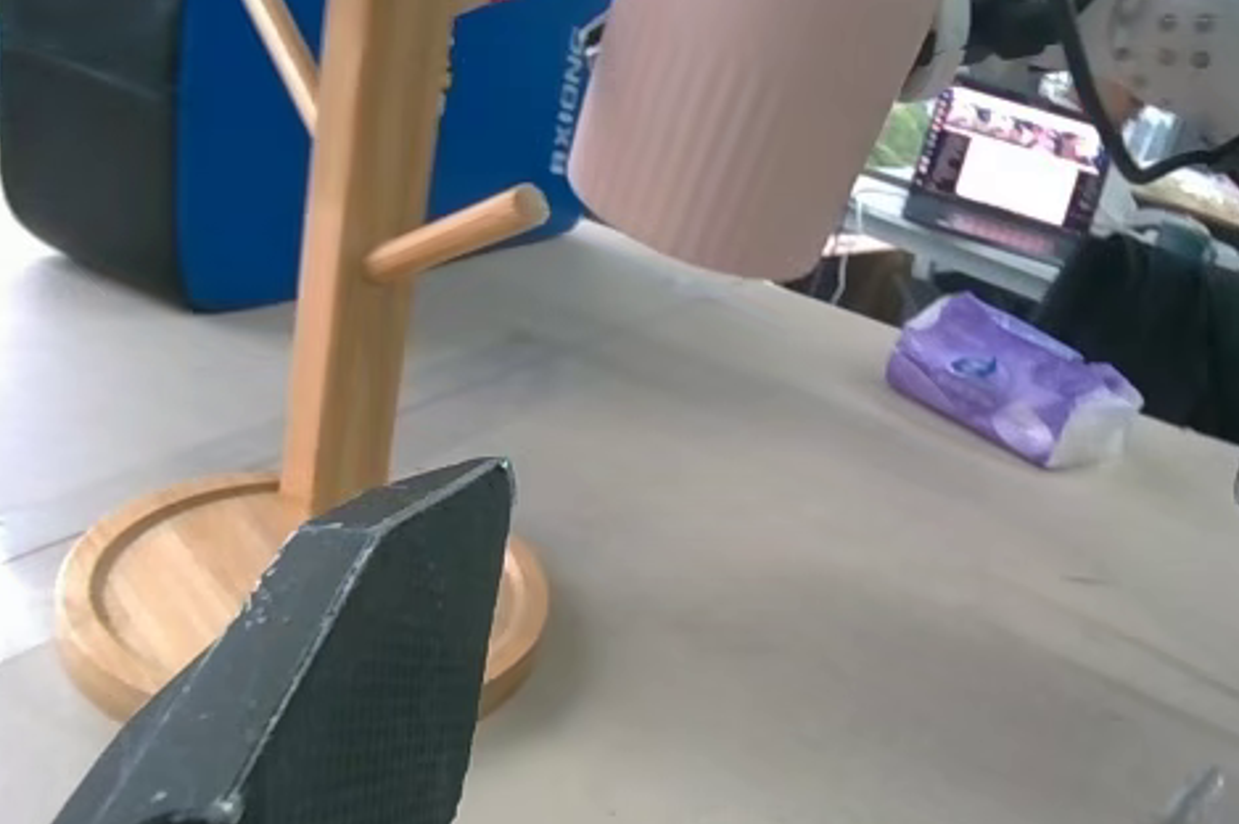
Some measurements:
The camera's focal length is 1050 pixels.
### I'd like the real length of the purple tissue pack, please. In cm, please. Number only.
13.8

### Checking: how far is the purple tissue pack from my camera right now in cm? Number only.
54.7

